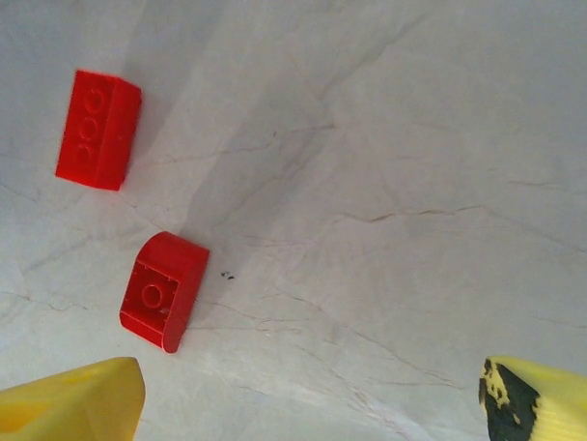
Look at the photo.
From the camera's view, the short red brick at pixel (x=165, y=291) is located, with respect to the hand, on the left.
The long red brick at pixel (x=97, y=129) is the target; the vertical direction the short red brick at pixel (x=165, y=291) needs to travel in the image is up.
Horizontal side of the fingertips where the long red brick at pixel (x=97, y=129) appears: left
